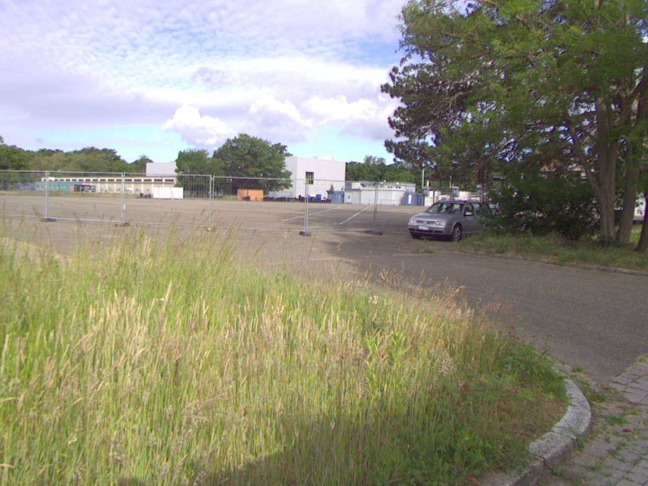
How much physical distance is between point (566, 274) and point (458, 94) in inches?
545

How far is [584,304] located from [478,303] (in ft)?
5.44

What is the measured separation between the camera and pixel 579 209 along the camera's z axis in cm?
1768

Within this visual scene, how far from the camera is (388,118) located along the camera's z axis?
2691cm

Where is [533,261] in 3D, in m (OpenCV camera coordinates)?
(5.12, 0.41, 14.51)

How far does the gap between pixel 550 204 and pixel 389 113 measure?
38.8ft

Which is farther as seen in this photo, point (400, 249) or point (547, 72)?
point (400, 249)

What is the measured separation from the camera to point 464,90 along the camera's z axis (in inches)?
941

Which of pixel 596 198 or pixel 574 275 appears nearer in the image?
pixel 574 275

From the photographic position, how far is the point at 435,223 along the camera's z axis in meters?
19.7

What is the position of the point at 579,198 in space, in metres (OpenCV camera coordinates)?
(7.37, -1.30, 17.17)

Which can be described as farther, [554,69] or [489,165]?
[489,165]

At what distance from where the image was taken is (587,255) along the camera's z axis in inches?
577

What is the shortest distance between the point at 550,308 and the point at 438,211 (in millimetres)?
12338

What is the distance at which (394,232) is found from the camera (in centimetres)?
2239

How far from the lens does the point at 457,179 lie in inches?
967

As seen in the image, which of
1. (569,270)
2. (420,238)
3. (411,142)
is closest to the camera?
(569,270)

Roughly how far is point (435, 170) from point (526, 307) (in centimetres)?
1724

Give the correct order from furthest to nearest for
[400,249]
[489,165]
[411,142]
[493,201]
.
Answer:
[489,165] > [411,142] > [493,201] > [400,249]

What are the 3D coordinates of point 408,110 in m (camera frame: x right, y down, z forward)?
(3.54, -5.47, 23.82)

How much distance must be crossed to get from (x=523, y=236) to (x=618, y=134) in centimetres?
360

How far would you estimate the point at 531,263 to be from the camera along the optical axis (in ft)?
46.2

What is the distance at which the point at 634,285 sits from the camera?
36.0 feet
